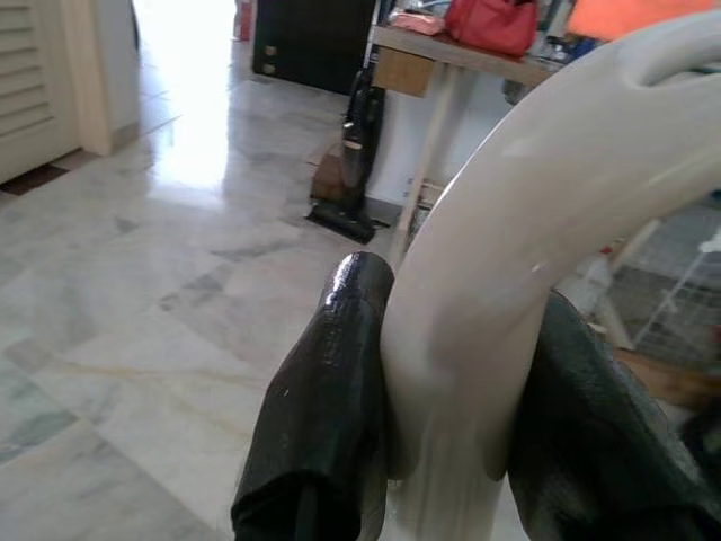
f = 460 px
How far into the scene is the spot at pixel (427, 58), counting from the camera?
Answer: ~99.5 cm.
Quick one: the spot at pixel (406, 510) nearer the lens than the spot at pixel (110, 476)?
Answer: Yes.
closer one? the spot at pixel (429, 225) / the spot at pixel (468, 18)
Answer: The spot at pixel (429, 225).
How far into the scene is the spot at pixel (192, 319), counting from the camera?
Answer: ~111.6 cm.
